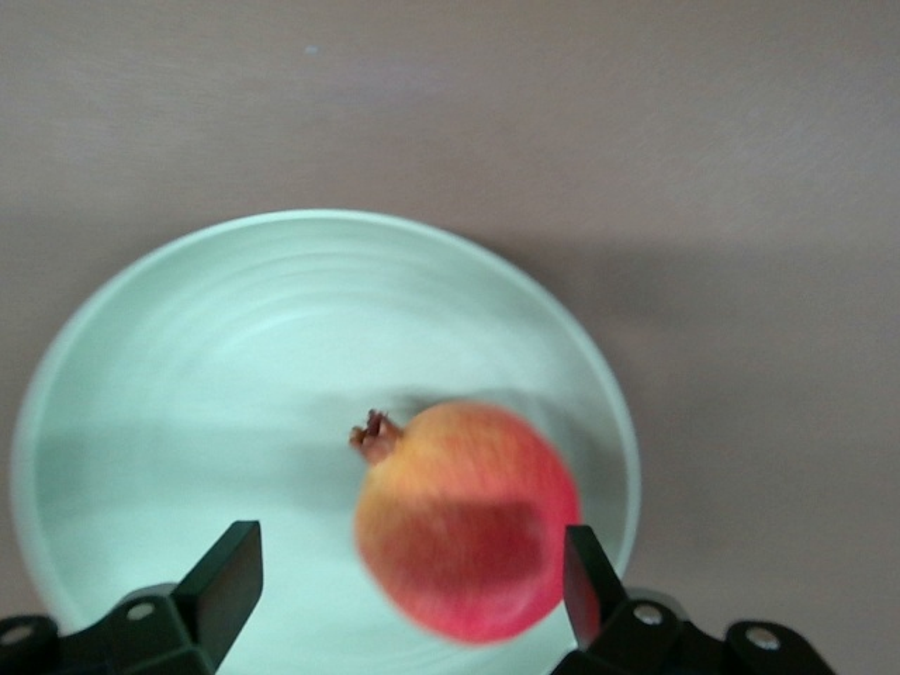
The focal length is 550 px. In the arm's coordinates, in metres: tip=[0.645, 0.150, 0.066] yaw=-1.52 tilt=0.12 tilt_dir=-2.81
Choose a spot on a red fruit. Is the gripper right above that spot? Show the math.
Red fruit: pixel (464, 540)
Going straight down, the gripper lands at: (418, 528)
Error right in the picture: about 0.015 m
Error up in the picture: about -0.003 m
Picture right, in the arm's axes = (cos(yaw), sin(yaw)) = (cos(-1.52), sin(-1.52)) = (0.051, -0.999)
Picture up, in the arm's axes = (-sin(yaw), cos(yaw)) = (0.999, 0.051)
Move = error right * picture right + error up * picture up = 0.015 * (0.051, -0.999) + (-0.003) * (0.999, 0.051) = (-0.002, -0.015) m
Target = tip + move = (0.645, 0.150) + (-0.002, -0.015) = (0.643, 0.135) m
Length of the move = sqrt((-0.002)^2 + (-0.015)^2) = 0.015 m
Lined up (within 0.02 m)? 0.015 < 0.02, so yes
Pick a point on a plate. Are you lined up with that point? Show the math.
Plate: pixel (182, 366)
Going straight down, the gripper lands at: (418, 528)
Error right in the picture: about -0.088 m
Error up in the picture: about 0.040 m
Picture right, in the arm's axes = (cos(yaw), sin(yaw)) = (cos(-1.52), sin(-1.52)) = (0.051, -0.999)
Picture up, in the arm's axes = (-sin(yaw), cos(yaw)) = (0.999, 0.051)
Move = error right * picture right + error up * picture up = -0.088 * (0.051, -0.999) + 0.040 * (0.999, 0.051) = (0.035, 0.090) m
Target = tip + move = (0.645, 0.150) + (0.035, 0.090) = (0.680, 0.240) m
Length of the move = sqrt(0.035^2 + 0.090^2) = 0.097 m
Lined up (within 0.02 m)? 0.097 >= 0.02, so no
